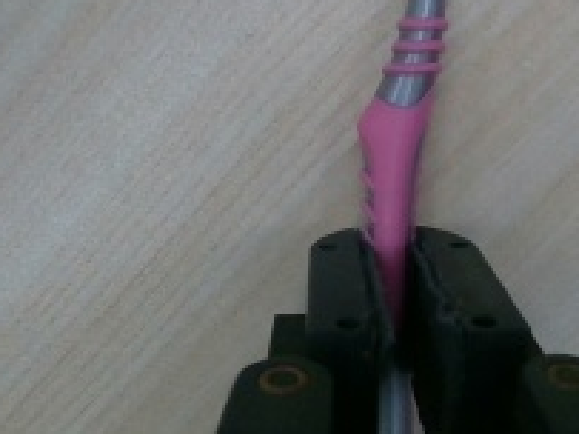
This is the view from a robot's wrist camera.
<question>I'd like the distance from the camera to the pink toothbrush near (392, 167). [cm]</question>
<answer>9 cm.</answer>
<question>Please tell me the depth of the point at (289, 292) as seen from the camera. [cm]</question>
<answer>The point at (289, 292) sits about 11 cm away.</answer>
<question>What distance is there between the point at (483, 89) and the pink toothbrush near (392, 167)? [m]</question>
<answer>That's roughly 0.03 m.</answer>
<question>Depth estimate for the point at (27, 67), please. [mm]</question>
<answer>It's roughly 113 mm from the lens.</answer>
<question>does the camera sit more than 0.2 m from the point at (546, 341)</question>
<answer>nope</answer>
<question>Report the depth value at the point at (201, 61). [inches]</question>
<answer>The point at (201, 61) sits about 4 in away.</answer>
